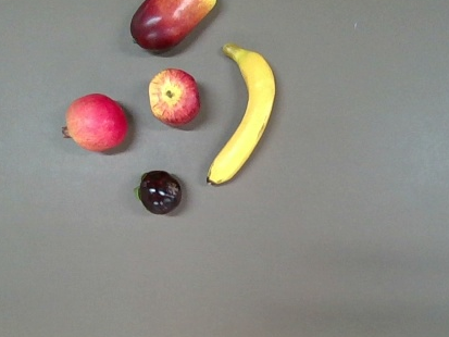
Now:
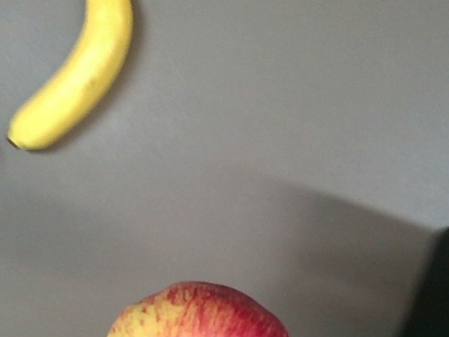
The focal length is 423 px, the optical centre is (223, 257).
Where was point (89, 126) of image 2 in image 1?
[254, 158]
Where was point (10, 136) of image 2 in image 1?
[210, 176]
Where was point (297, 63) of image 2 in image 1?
[385, 81]
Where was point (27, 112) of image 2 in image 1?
[221, 158]
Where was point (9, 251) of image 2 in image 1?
[213, 259]
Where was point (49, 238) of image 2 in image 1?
[240, 242]
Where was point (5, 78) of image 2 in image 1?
[190, 141]
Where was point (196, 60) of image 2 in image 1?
[317, 96]
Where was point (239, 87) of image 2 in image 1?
[350, 106]
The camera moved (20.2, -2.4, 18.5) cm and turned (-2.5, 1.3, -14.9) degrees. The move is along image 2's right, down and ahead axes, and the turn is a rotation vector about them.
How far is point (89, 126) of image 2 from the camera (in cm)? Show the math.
Match in image 1: (254, 158)
Lens distortion: small
Without the rotation = (254, 158) rotated by (2.5, -1.3, 14.9) degrees = (272, 149)
Parallax in x = 272 − 89 = 183 px
Pixels from centre = 272 − 223 = 49 px
Depth = (focal length × move right − pixels from centre × move ahead) ÷ parallax = (423 × 20.2 − 49 × 18.5) ÷ 183 = (8544.6 − 906.5) ÷ 183 = 7638.1 ÷ 183 = 41.7 cm
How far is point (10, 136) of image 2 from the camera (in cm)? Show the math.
Match in image 1: (210, 176)
Lens distortion: small
Without the rotation = (210, 176) rotated by (2.5, -1.3, 14.9) degrees = (224, 155)
Parallax in x = 224 − 10 = 214 px
Pixels from centre = 224 − 223 = 1 px
Depth = (focal length × move right − pixels from centre × move ahead) ÷ parallax = (423 × 20.2 − 1 × 18.5) ÷ 214 = (8544.6 − 18.5) ÷ 214 = 8526.1 ÷ 214 = 39.8 cm
